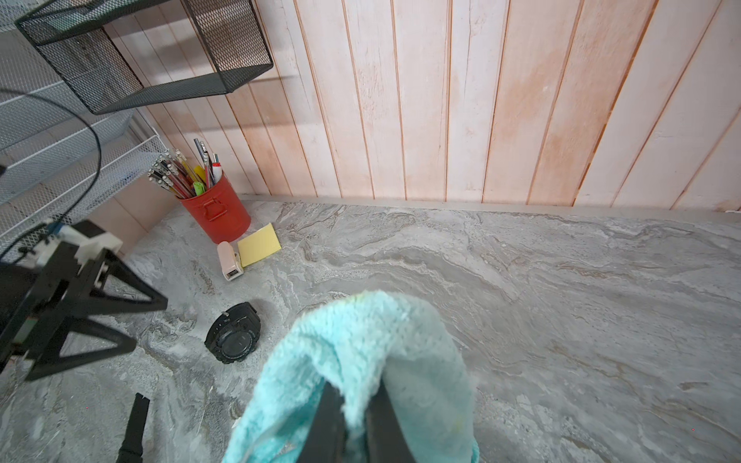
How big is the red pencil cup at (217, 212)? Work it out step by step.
True span: about 11.1 cm
Edge pixels: (205, 191), (233, 240)
Apparent span = sqrt((233 - 205)^2 + (240 - 191)^2) = 56 px
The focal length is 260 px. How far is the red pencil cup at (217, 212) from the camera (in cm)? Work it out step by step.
Distance = focal length * true span / apparent span = 260 * 11.1 / 56 = 51.5 cm
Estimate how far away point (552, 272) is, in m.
0.34
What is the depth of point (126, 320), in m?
0.46
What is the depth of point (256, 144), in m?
0.59
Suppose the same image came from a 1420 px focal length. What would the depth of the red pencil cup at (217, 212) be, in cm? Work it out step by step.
Distance = focal length * true span / apparent span = 1420 * 11.1 / 56 = 281.5 cm
